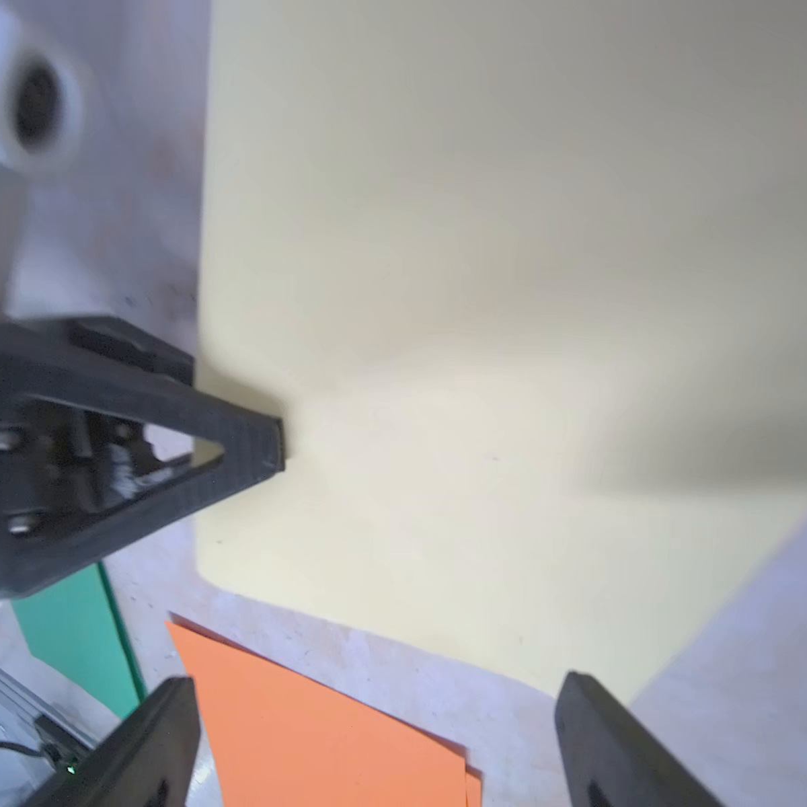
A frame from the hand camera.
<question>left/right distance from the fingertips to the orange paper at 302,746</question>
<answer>Left 4.6 centimeters.</answer>
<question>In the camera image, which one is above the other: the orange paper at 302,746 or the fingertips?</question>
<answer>The fingertips.</answer>
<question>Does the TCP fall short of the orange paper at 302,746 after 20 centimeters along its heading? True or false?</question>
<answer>False.</answer>
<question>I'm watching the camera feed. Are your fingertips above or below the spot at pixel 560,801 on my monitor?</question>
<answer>Above.</answer>
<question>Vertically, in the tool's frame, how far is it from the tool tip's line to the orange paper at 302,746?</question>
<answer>Down 17.6 centimeters.</answer>
